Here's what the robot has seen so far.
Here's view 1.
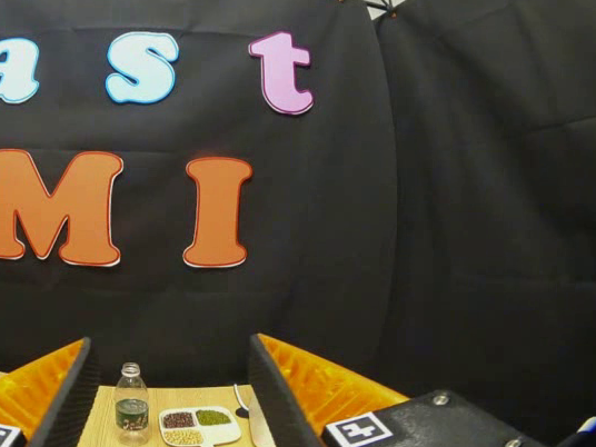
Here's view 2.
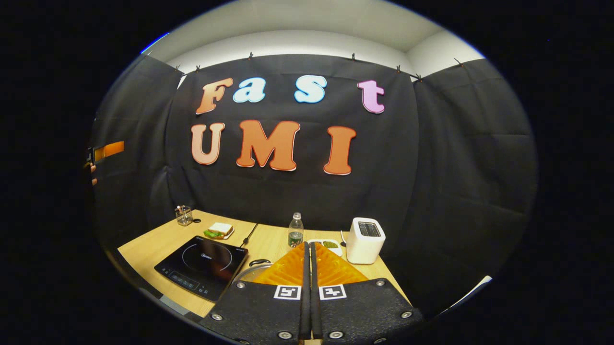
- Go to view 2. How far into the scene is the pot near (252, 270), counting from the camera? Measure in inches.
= 14.1
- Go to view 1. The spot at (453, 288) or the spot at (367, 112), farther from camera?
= spot at (367, 112)
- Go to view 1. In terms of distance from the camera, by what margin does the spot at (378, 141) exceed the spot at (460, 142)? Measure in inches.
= 5.6
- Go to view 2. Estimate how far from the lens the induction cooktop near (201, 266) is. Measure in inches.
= 12.2
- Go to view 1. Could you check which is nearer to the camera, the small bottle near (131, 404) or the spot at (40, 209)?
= small bottle near (131, 404)
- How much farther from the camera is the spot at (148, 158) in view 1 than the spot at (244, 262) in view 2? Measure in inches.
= 13.2
